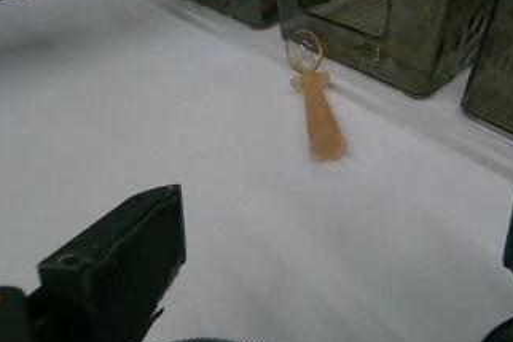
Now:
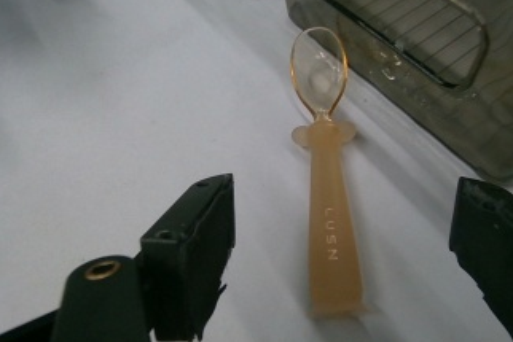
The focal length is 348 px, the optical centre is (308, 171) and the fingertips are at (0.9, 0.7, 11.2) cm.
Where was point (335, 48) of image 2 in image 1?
[313, 44]
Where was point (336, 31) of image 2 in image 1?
[313, 31]
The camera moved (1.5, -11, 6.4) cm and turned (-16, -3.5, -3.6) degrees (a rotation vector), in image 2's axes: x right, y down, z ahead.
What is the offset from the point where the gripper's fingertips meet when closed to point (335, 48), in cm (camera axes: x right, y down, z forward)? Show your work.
In image 1: (313, 44)
Lens distortion: small
Without the rotation = (313, 44) rotated by (16, 3.5, 3.6) degrees = (350, -82)
Disparity in y = -82 - 48 = -130 px
Pixels from centre = -82 - 171 = -253 px
Depth = (focal length * move down - pixels from centre * move ahead) / disparity = (348 * (-11) - (-253) * 6.4) / (-130) = (-3828 - (-1619.2)) / (-130) = -2208.8 / (-130) = 17.0 cm
Right of the camera = (x - centre x) * depth / focal length = (335 - 308) * 17.0 / 348 = 1.3 cm
Down from the camera = (y - centre y) * depth / focal length = (48 - 171) * 17.0 / 348 = -6.0 cm
From the fingertips = (right, down, depth) - fingertips = (1.3, -6.0, 17.0) - (0.9, 0.7, 11.2) = (0.4, -6.7, 5.8) cm
Between the fingers? no
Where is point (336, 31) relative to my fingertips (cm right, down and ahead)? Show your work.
In image 1: (313, 31)
Lens distortion: small
Without the rotation = (313, 31) rotated by (16, 3.5, 3.6) degrees = (351, -99)
Disparity in y = -99 - 31 = -130 px
Pixels from centre = -99 - 171 = -270 px
Depth = (focal length * move down - pixels from centre * move ahead) / disparity = (348 * (-11) - (-270) * 6.4) / (-130) = (-3828 - (-1728)) / (-130) = -2100 / (-130) = 16.2 cm
Right of the camera = (x - centre x) * depth / focal length = (336 - 308) * 16.2 / 348 = 1.3 cm
Down from the camera = (y - centre y) * depth / focal length = (31 - 171) * 16.2 / 348 = -6.5 cm
From the fingertips = (right, down, depth) - fingertips = (1.3, -6.5, 16.2) - (0.9, 0.7, 11.2) = (0.4, -7.2, 5.0) cm
Between the fingers? no
